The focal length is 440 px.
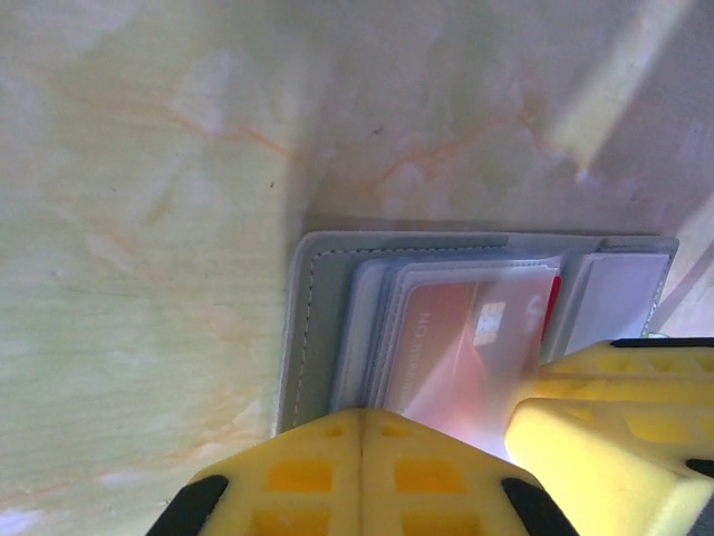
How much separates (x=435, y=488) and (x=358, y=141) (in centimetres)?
5.9

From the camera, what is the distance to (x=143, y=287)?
0.221 feet

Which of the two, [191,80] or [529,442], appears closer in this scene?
[191,80]

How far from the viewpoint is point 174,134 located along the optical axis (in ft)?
0.204

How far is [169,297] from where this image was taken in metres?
0.070

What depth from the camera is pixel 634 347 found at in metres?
0.127

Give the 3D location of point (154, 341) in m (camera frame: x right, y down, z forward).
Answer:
(-0.033, 0.012, 0.071)

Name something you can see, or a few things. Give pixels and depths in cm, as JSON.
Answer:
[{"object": "card holder", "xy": [307, 336], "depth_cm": 8.4}]

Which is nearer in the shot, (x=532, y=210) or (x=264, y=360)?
(x=264, y=360)

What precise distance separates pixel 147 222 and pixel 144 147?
1.1cm

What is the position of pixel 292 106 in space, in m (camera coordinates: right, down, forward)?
(-0.010, -0.026, 0.070)

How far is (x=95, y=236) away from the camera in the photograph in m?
0.061

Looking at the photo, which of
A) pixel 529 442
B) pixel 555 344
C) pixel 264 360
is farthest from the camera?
pixel 555 344

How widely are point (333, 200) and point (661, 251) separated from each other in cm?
13.5

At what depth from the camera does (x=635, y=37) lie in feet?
0.370

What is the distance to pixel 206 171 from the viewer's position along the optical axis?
6.6cm

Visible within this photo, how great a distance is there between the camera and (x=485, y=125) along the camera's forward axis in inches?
3.73
